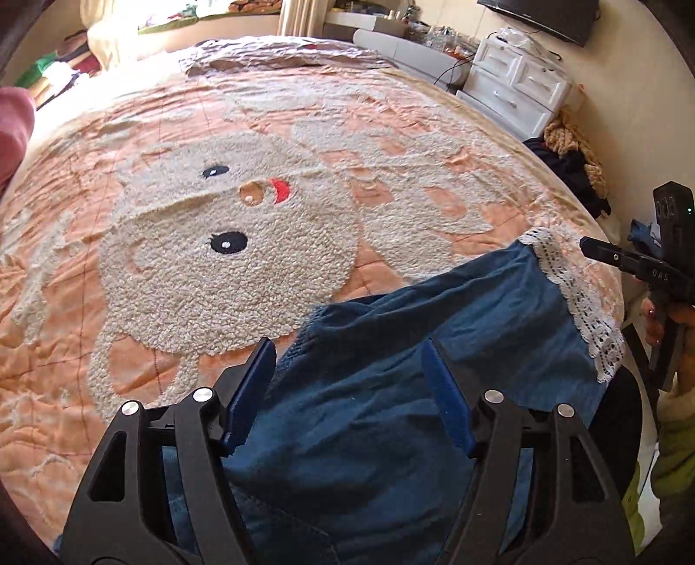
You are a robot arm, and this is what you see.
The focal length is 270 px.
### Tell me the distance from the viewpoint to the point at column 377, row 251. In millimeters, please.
Roughly 220 millimeters.

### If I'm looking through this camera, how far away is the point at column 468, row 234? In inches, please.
Around 10.3 inches.

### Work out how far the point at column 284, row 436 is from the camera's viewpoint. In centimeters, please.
About 11.0 centimeters from the camera.

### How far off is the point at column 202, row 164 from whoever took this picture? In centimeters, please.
Somewhere near 25.5 centimeters.

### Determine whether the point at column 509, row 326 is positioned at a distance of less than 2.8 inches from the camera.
Nope.

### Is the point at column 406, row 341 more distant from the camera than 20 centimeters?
Nope.

